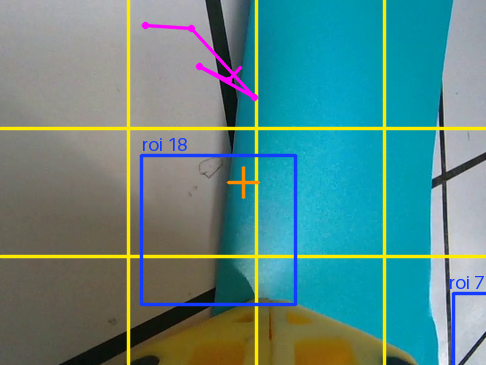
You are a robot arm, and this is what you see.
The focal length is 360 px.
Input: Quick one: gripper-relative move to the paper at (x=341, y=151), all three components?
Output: right by 0.9 inches; up by 1.4 inches; forward by 1.2 inches
